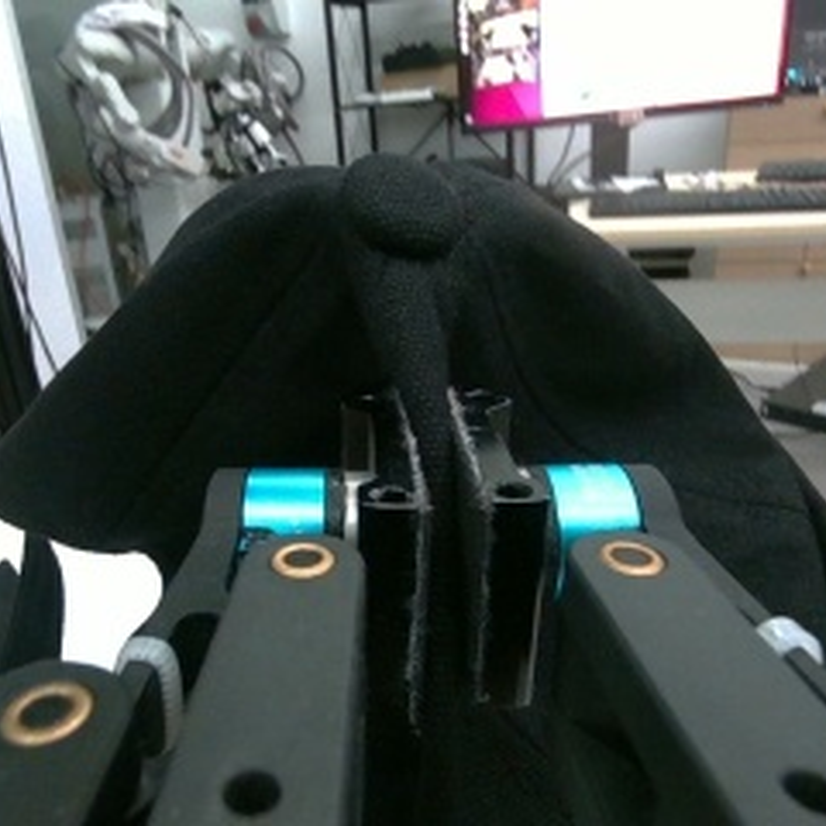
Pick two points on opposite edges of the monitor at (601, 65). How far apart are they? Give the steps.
Physical span ≈ 61.2 cm
Opposite edges: (462, 65), (782, 65)
Span in pixels = 782 - 462 = 320 px
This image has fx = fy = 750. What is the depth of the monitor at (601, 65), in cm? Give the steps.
Depth = focal length · physical span / span in pixels = 750 · 61.2 / 320 = 143.4 cm
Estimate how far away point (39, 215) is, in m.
2.284
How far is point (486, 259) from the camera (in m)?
0.098
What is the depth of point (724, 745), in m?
0.049
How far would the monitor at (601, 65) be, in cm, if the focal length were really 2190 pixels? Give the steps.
Depth = focal length · physical span / span in pixels = 2190 · 61.2 / 320 = 418.8 cm
